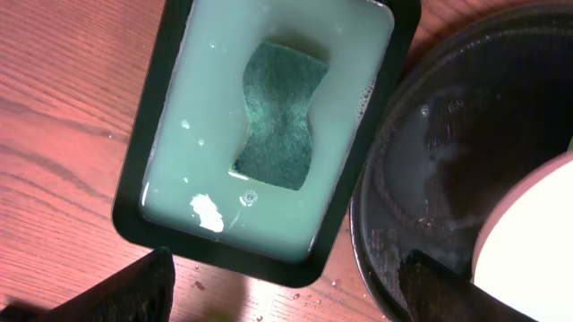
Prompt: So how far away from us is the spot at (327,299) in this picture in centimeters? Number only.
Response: 31.0

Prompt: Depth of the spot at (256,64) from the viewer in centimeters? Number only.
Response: 23.9

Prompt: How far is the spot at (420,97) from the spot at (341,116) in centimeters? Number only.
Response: 7.6

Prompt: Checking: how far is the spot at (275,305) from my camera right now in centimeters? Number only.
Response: 30.8

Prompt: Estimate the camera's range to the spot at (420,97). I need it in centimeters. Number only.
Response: 27.0

